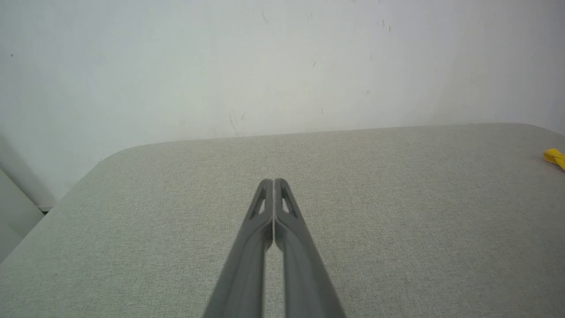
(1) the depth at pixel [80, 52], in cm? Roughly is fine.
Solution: Looks like 52 cm.
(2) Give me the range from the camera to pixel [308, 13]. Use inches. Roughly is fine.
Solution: Somewhere near 20 in.
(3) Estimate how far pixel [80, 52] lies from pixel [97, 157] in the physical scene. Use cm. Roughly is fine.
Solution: I'd say 33 cm.
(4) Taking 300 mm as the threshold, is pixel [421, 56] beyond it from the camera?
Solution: yes
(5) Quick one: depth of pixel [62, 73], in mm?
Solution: Its depth is about 546 mm.
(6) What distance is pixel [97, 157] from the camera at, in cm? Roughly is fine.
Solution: It's 69 cm away.
